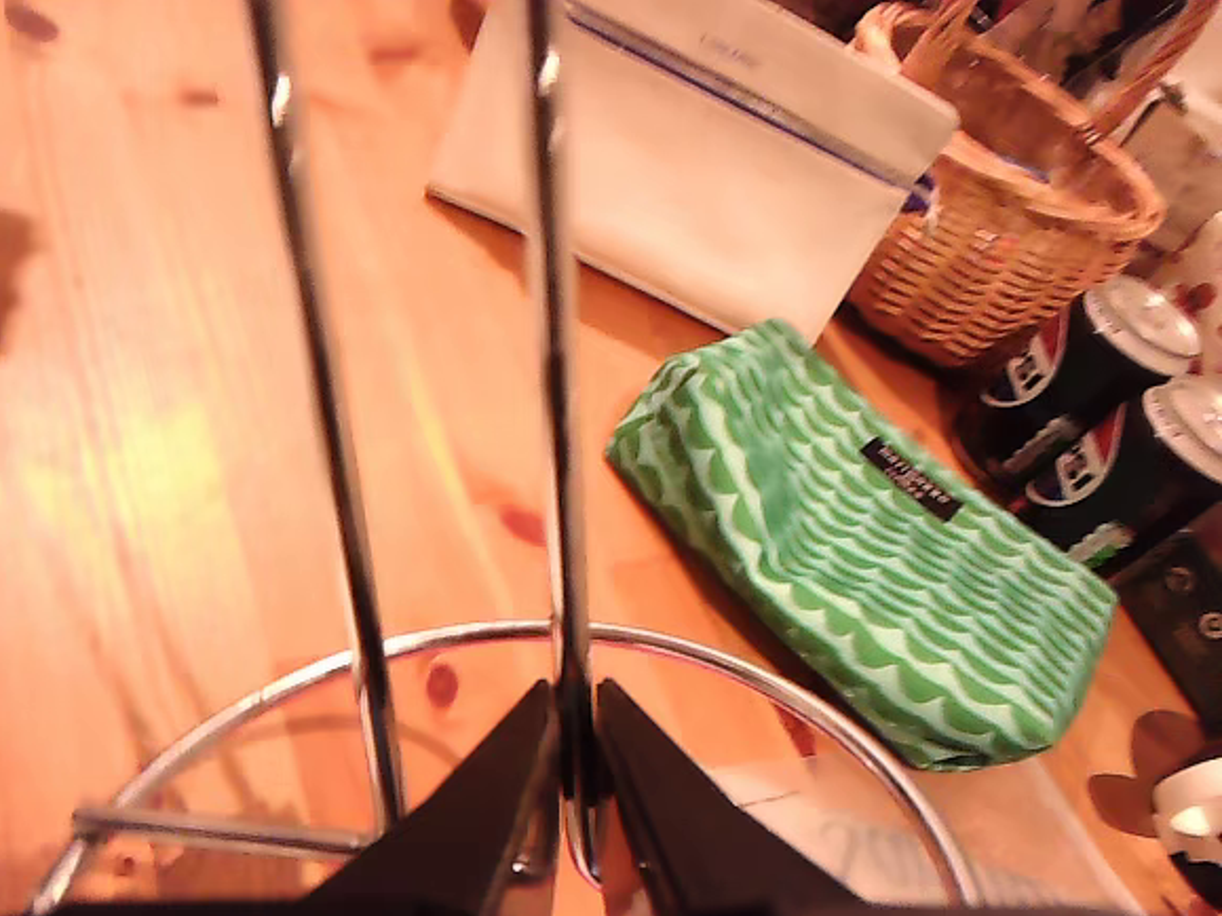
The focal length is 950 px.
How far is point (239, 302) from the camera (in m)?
0.408
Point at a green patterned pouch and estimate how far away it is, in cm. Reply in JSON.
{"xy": [957, 630], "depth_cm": 37.7}
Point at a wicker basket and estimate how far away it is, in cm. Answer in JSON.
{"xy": [1045, 207], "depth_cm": 48.0}
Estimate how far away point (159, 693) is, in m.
0.297
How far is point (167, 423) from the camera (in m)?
0.358
